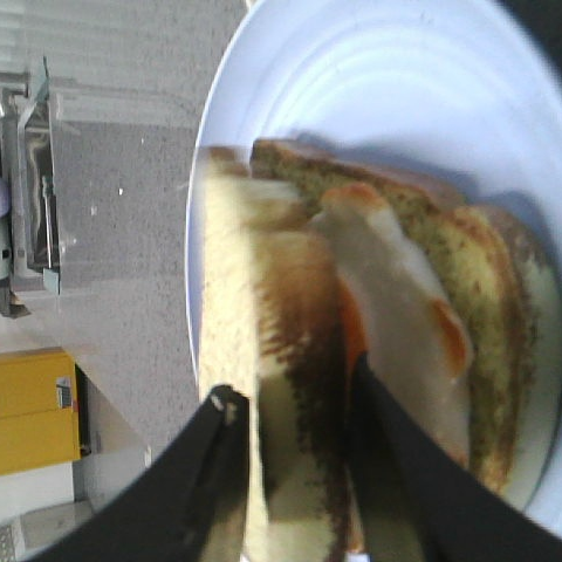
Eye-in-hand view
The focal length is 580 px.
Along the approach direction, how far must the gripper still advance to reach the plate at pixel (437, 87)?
8.2 centimetres
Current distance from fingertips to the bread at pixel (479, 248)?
5.6 centimetres
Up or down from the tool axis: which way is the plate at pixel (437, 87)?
up
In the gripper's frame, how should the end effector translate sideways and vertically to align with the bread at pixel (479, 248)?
right by 4.1 centimetres; up by 2.9 centimetres
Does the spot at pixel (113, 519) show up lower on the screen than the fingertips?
yes
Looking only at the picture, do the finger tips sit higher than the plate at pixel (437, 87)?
no
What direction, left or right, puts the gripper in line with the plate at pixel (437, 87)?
right
